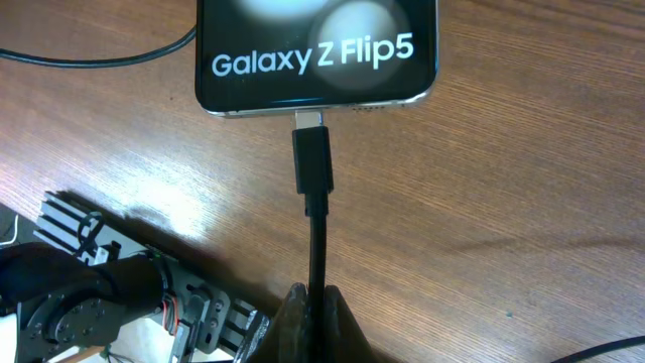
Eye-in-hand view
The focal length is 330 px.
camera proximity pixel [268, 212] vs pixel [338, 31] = pixel [338, 31]
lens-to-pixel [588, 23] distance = 10 inches
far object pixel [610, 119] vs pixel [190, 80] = pixel [190, 80]
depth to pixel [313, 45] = 3 inches
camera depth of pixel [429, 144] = 11 inches
